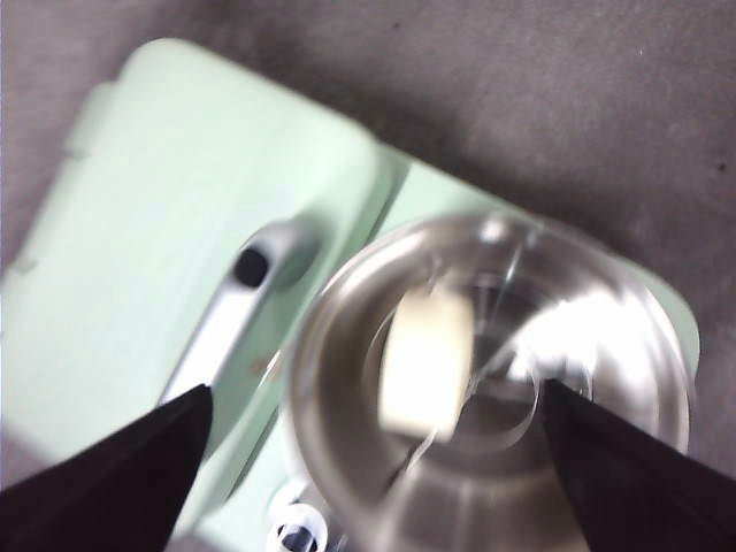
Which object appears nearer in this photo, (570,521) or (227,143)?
(570,521)

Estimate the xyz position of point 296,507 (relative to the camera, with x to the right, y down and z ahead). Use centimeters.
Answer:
(-4.4, 12.6, 28.1)

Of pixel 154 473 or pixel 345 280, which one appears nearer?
pixel 154 473

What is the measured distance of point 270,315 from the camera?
26.1cm

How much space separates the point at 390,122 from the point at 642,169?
0.532ft

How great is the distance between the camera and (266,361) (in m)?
0.270

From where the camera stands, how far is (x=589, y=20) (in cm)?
32.9

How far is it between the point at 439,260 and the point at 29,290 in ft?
0.795

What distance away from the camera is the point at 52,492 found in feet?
0.252

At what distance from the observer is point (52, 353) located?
0.969 feet

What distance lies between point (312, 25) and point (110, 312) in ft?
0.767

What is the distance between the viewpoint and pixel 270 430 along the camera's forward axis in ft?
0.995

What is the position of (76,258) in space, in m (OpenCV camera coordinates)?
(-0.169, -0.009, 0.294)

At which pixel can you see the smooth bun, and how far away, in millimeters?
[423, 359], 211 millimeters

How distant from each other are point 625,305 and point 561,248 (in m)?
0.030

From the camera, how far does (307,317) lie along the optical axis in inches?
8.10

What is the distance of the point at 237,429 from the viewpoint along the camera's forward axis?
27.5 centimetres

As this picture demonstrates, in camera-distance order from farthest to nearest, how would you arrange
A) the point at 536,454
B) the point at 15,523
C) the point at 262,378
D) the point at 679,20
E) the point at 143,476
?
the point at 679,20, the point at 262,378, the point at 536,454, the point at 143,476, the point at 15,523
